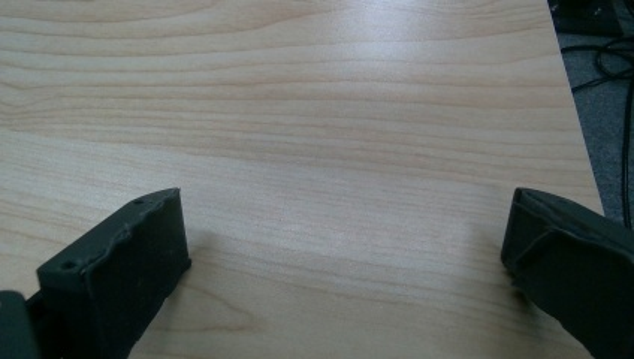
the depth at pixel 464,124?
1. 25 cm
2. 53 cm
3. 12 cm
4. 6 cm
Answer: 3
Guess how far pixel 480,68 is from the lens.
1. 13 cm
2. 8 cm
Answer: 1
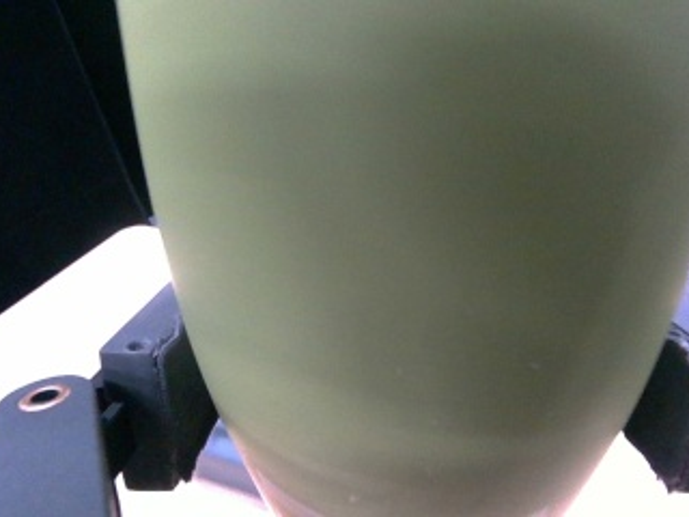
the depth at pixel 29,255?
1. 220 cm
2. 728 cm
3. 121 cm
4. 400 cm
Answer: 3
Guess how far pixel 18,384 is from the lens.
1. 41 cm
2. 73 cm
3. 23 cm
4. 129 cm
Answer: 1
